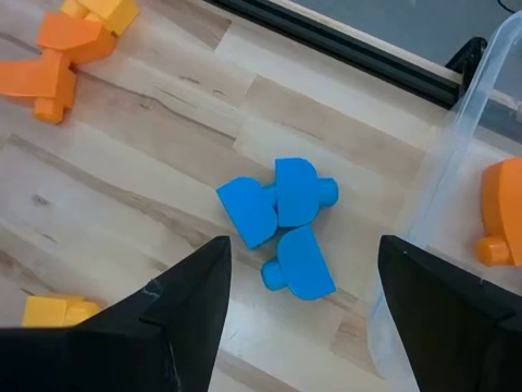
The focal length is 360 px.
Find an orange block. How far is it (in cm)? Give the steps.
Position in the image: (517, 212)
Edges: (490, 166), (519, 266)
Size in pixels = √((519 - 490)² + (266 - 166)²) = 104 px
Real size ≈ 9.7 cm
Depth = focal length × real size / size in pixels = 360 × 9.7 / 104 = 33.6 cm
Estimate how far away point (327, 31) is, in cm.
37.0
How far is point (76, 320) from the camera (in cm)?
31.6
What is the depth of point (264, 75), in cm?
38.1
